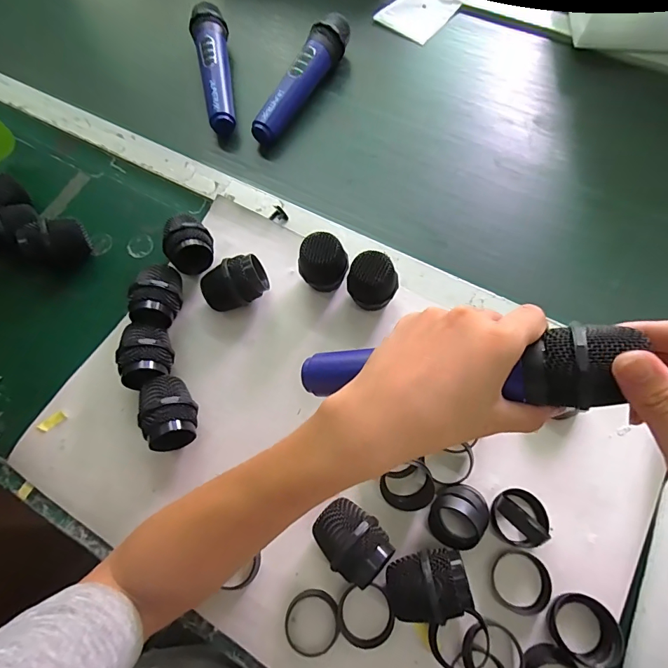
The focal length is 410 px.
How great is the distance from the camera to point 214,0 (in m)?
0.650

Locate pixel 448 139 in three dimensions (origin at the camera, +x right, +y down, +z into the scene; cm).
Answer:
(15.0, -25.2, 53.4)

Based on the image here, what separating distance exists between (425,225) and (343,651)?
0.414 meters

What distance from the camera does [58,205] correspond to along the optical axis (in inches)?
19.52

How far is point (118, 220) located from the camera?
0.479 metres

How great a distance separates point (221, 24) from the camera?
0.568 meters

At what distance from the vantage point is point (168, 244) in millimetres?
418

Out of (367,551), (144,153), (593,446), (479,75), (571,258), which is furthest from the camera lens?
(479,75)

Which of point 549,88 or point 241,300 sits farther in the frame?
point 549,88

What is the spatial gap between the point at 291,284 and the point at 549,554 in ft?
1.111

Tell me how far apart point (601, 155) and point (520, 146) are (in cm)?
13.6

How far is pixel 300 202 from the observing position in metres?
0.480

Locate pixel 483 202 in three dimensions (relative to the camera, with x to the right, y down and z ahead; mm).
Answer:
(177, -155, 486)

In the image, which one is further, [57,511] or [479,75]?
[479,75]

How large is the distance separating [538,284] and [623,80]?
1.168 feet

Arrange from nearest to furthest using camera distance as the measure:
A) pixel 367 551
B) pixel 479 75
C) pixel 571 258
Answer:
pixel 367 551
pixel 571 258
pixel 479 75

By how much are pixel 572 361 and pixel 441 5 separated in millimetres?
619

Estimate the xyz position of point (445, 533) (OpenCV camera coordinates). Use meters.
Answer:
(0.090, 0.161, 0.329)

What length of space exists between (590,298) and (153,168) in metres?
0.517

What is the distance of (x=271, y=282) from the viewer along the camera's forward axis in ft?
1.416

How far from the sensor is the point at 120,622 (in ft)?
0.821

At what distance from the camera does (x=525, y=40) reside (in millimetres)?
571

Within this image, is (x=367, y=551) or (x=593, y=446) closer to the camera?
(x=367, y=551)
